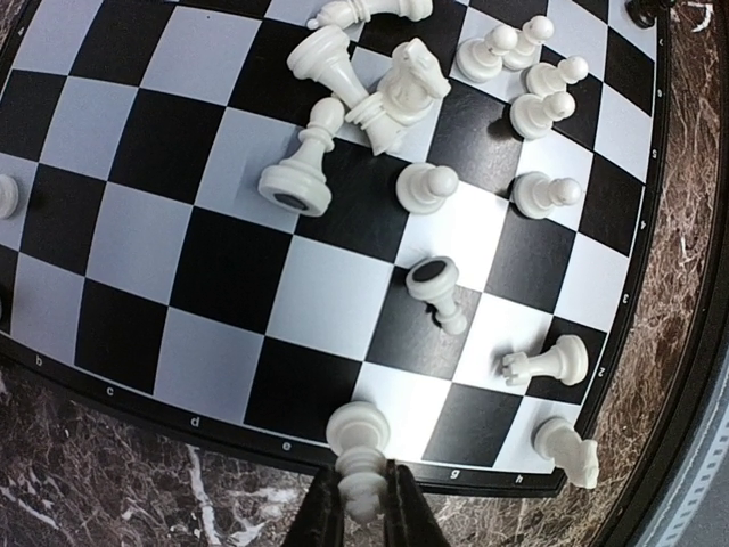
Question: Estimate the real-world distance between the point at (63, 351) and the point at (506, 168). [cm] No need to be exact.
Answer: approx 16 centimeters

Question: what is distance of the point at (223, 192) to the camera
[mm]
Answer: Roughly 109 millimeters.

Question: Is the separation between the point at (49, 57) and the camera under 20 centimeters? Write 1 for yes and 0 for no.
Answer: 1

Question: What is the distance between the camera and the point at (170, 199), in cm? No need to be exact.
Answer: I'd say 11 centimeters.

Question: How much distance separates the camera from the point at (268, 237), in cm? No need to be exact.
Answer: It's 11 centimeters away.

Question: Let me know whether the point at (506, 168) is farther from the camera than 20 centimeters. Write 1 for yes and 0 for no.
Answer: 0

